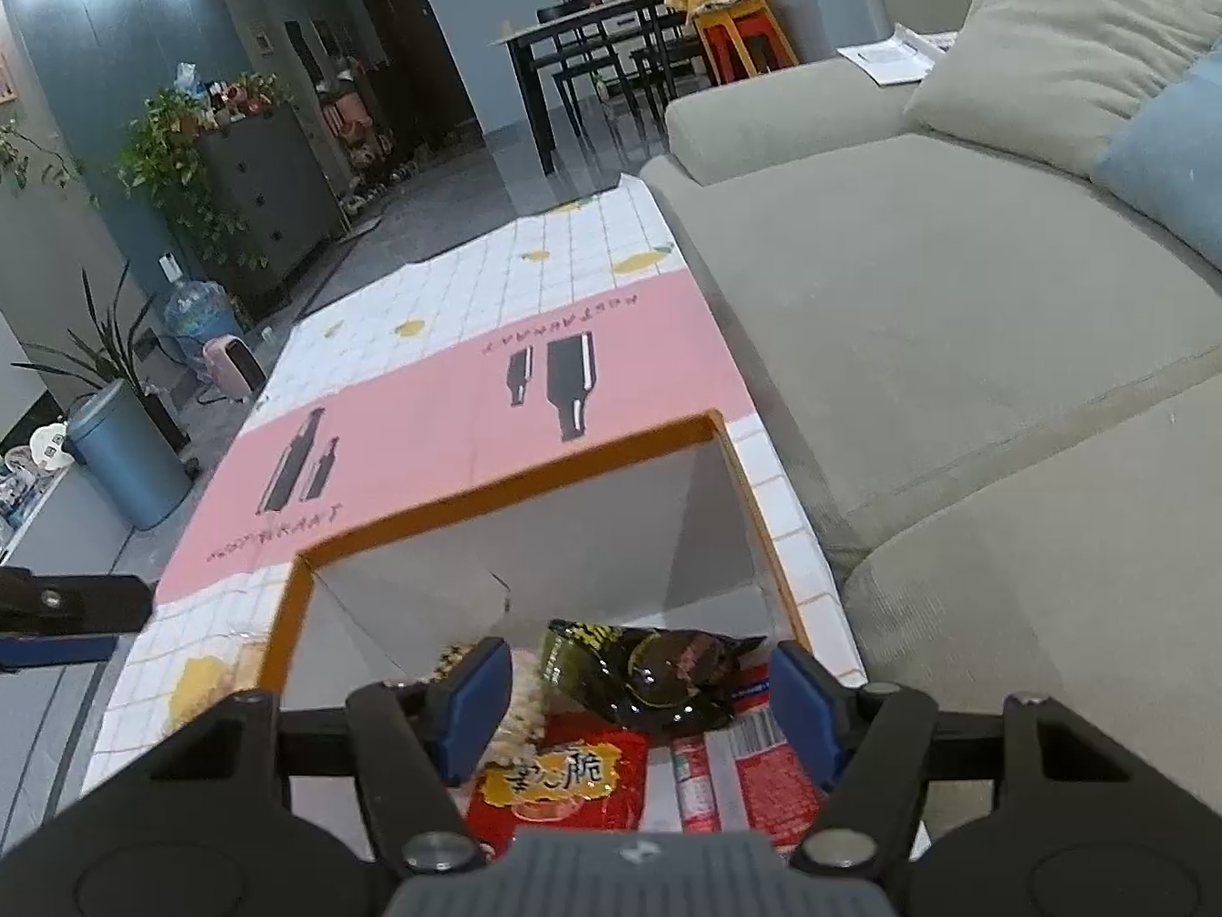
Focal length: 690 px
The wider of the blue bin at (112, 432) and the dark packet at (649, 680) in real life is the blue bin.
Centring the blue bin at (112, 432) horizontally in the photo means moving it to the right.
depth from camera, the red snack packet at (584, 783) vs the blue bin at (112, 432): closer
the depth move for the blue bin at (112, 432) to reach the dark packet at (649, 680), relative to the camera, is closer
If the blue bin at (112, 432) were picked up and set down at the dark packet at (649, 680), it would have traveled across the image to the right.
The side of the image the blue bin at (112, 432) must move toward to reach the orange-rimmed white cardboard box at (644, 527) is the right.
